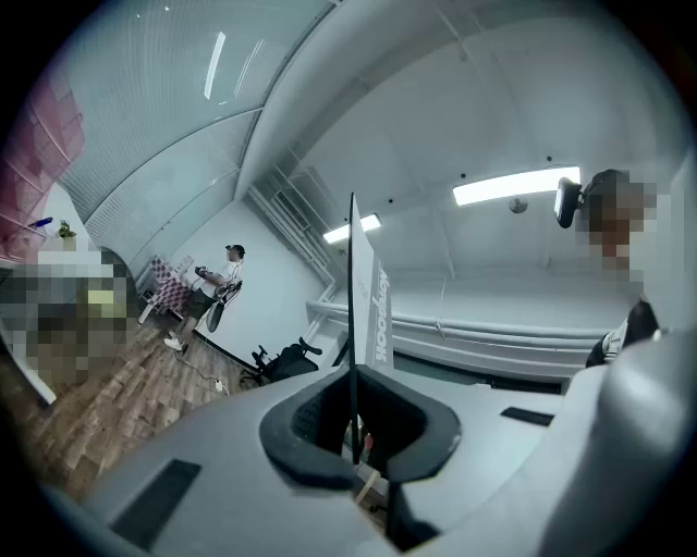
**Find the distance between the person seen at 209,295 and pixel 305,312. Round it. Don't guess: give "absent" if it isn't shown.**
Pixel 305,312 lies at a distance from the person seen at 209,295 of about 2.3 meters.

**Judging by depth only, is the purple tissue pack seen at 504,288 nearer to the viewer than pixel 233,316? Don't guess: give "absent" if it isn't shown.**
absent

